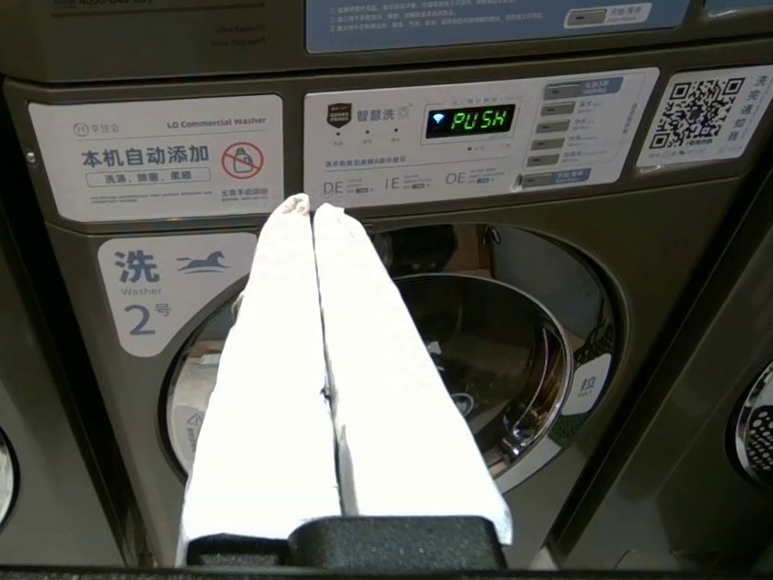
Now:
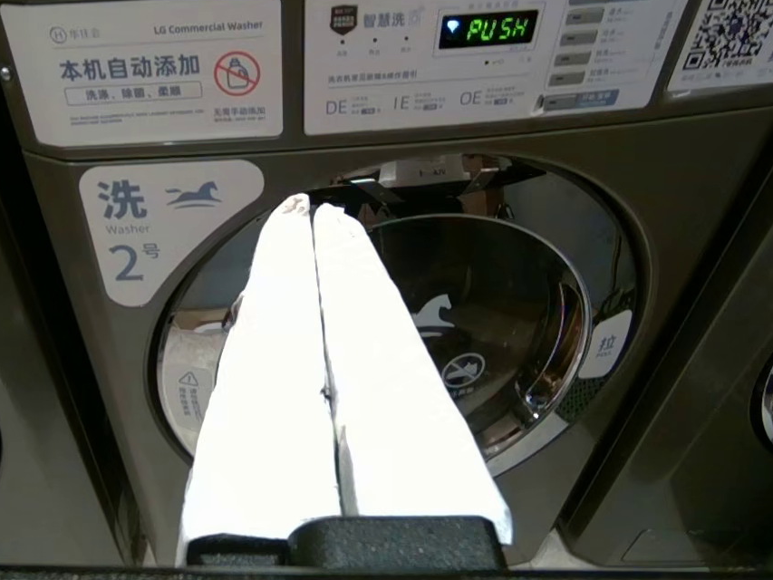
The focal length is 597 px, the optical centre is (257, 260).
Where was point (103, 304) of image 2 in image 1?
[118, 354]
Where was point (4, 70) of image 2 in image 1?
[31, 154]
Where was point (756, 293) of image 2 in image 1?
[726, 337]
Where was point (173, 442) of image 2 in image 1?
[180, 473]
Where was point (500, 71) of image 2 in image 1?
[482, 155]
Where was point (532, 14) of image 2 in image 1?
[510, 107]
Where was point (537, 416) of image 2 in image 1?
[524, 448]
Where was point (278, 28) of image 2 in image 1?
[280, 123]
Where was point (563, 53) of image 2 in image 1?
[538, 139]
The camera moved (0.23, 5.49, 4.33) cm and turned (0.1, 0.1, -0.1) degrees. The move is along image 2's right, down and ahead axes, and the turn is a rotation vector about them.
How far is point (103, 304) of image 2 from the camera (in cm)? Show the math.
Match in image 1: (118, 354)
Lens distortion: small
With the camera's turn undone = (118, 354) rotated by (-0.1, -0.1, 0.1) degrees = (117, 355)
Parallax in y = 355 - 304 = 51 px
Pixels from centre = 355 - 260 = 95 px
Depth = (focal length · move down - pixels from centre · move ahead) / parallax = (597 · 5.49 - 95 · 4.33) / 51 = (3277.53 - 411.35) / 51 = 2866.18 / 51 = 56.2 cm
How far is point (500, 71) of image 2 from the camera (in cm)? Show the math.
Match in image 1: (482, 155)
Lens distortion: small
With the camera's turn undone = (482, 155) rotated by (-0.1, -0.1, 0.1) degrees = (481, 157)
Parallax in y = 157 - 71 = 86 px
Pixels from centre = 157 - 260 = -103 px
Depth = (focal length · move down - pixels from centre · move ahead) / parallax = (597 · 5.49 - (-103) · 4.33) / 86 = (3277.53 - (-445.99)) / 86 = 3723.52 / 86 = 43.3 cm
